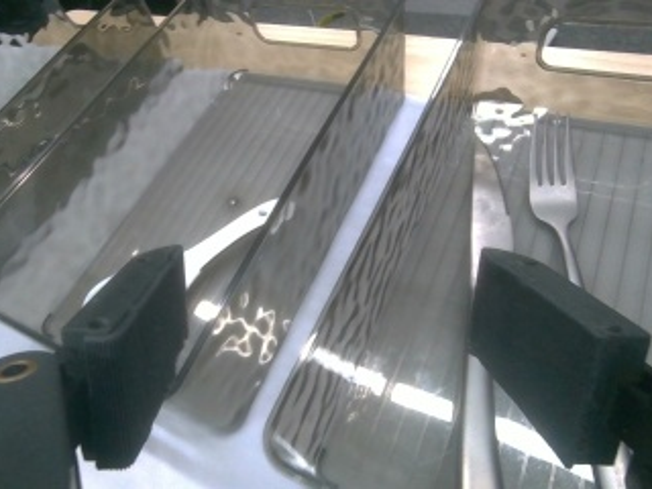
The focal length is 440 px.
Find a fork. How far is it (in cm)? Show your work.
Location: (551, 186)
Edges: (530, 203), (575, 201)
Size in pixels = sqrt((575 - 530)**2 + (203 - 201)**2) = 45 px
True size ~ 2.4 cm
Depth = focal length * true size / size in pixels = 440 * 2.4 / 45 = 23.5 cm
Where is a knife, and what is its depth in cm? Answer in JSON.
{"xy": [492, 219], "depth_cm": 23.6}
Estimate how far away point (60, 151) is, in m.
0.256
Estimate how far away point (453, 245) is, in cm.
24.6
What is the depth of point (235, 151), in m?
0.323
